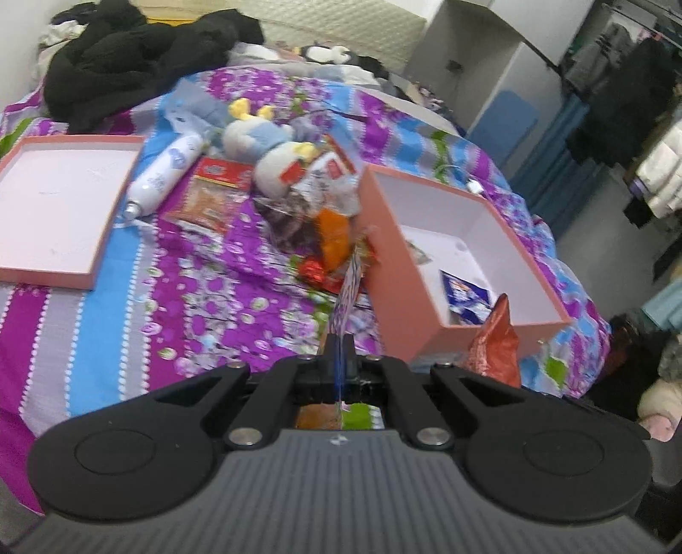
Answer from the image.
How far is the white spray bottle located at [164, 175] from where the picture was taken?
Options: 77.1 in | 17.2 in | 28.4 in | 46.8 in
17.2 in

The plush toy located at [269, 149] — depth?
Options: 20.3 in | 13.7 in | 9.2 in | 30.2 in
20.3 in

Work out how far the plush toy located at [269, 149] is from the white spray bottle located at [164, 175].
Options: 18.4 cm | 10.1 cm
18.4 cm

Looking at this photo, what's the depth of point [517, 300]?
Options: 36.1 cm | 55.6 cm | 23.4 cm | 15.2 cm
55.6 cm

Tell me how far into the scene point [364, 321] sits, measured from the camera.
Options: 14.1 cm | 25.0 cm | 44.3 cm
44.3 cm

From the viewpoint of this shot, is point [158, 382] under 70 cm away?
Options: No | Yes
Yes

